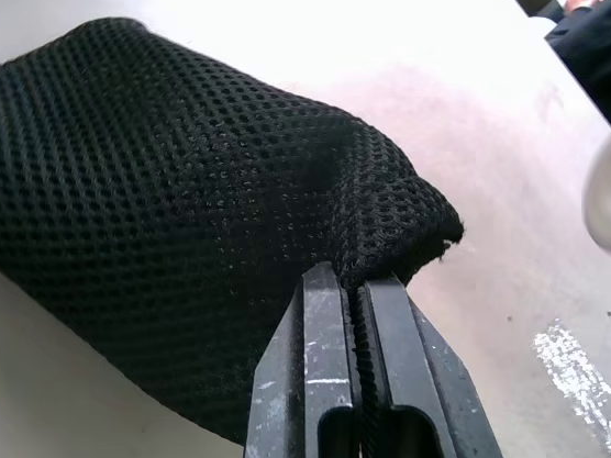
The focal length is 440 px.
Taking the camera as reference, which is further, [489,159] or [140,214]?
[489,159]

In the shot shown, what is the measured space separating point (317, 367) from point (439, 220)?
0.043 metres

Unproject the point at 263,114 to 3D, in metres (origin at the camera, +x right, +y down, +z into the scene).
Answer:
(-0.011, -0.029, 0.111)

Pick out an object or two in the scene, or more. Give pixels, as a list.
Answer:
- black mesh bag (168, 196)

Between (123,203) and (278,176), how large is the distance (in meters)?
0.036

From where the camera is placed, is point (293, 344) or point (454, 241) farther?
point (454, 241)

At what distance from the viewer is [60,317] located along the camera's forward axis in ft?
0.332

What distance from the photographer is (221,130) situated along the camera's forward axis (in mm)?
108

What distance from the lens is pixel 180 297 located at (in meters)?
0.097

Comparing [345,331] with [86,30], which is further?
[86,30]

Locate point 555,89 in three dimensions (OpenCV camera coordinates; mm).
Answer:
(267, -149, 467)

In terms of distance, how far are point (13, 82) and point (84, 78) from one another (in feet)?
0.055

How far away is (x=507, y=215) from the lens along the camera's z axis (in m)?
0.287

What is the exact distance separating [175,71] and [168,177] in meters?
0.036

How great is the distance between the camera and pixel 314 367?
0.061 meters

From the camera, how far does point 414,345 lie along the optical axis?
0.213 ft

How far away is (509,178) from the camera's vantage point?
0.311m

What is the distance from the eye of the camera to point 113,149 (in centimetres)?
10.5
